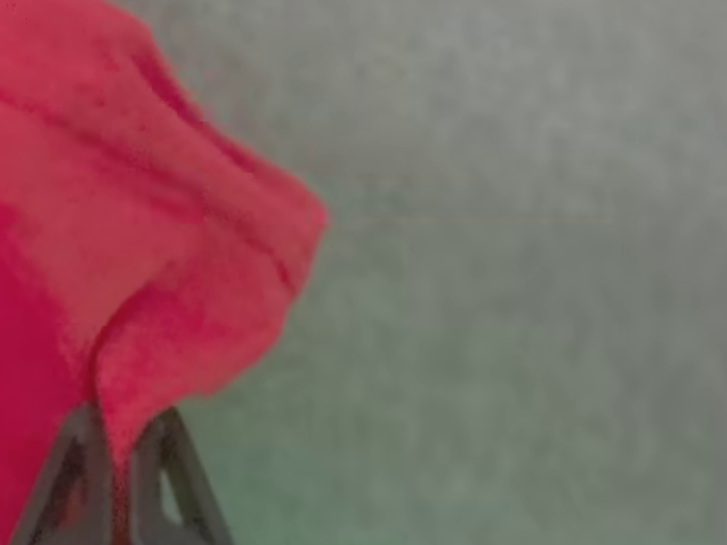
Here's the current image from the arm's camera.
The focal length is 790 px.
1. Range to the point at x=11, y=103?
~6.5 inches
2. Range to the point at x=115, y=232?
~6.5 inches
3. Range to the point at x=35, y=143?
~6.5 inches
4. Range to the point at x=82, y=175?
~6.6 inches
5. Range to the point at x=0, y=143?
~6.4 inches
